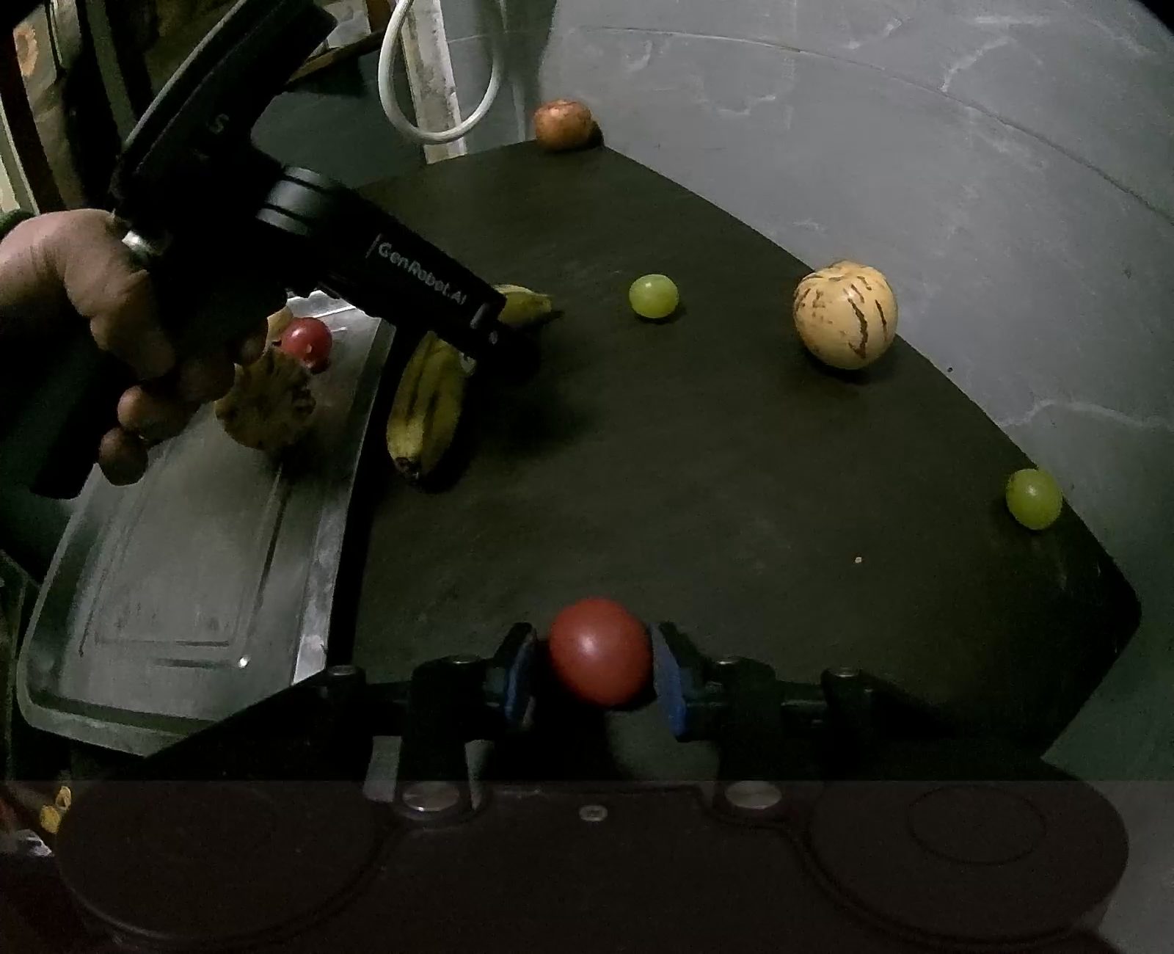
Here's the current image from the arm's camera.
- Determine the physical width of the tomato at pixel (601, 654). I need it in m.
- approx. 0.030 meters
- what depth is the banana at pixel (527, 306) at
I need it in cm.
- approx. 24.9 centimeters
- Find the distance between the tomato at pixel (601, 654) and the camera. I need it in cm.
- approx. 13.7 centimeters
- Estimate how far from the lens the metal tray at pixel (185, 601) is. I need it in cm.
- approx. 19.5 centimeters
